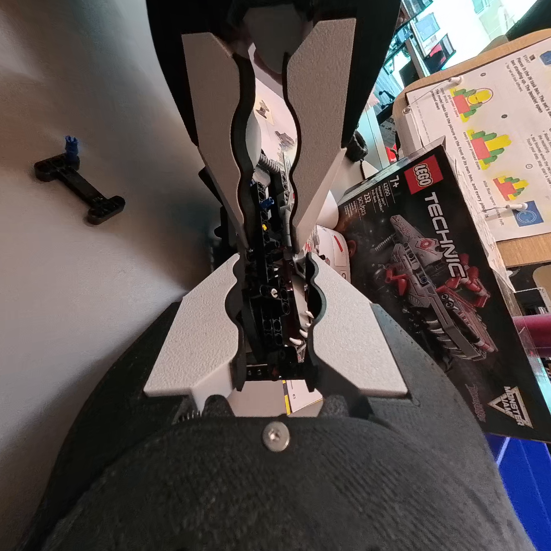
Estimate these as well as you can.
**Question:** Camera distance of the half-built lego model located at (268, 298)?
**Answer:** roughly 12.5 centimeters

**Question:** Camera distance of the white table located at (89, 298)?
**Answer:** roughly 13.1 centimeters

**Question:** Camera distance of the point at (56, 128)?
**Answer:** roughly 14.4 centimeters

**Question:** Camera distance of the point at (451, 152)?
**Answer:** roughly 33.7 centimeters

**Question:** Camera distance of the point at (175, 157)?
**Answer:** roughly 19.3 centimeters

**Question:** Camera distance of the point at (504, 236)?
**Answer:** roughly 28.9 centimeters

